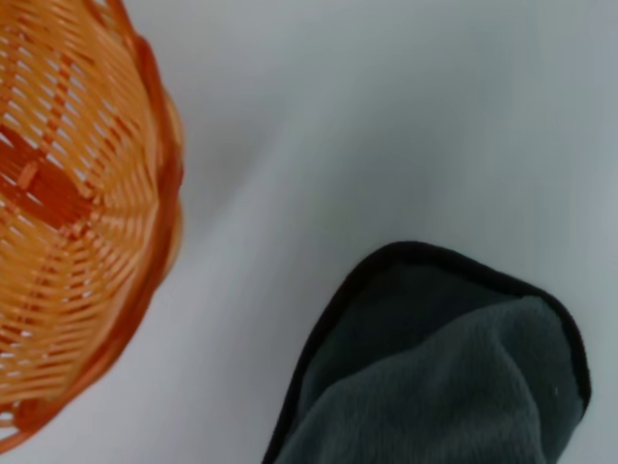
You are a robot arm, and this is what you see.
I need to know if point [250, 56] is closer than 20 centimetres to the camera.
No.
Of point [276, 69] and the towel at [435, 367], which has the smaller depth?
The towel at [435, 367].
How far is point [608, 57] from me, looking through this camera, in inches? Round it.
11 inches.
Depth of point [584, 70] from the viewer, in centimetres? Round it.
29 centimetres.
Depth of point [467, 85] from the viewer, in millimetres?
289 millimetres.
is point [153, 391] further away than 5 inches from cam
Yes.
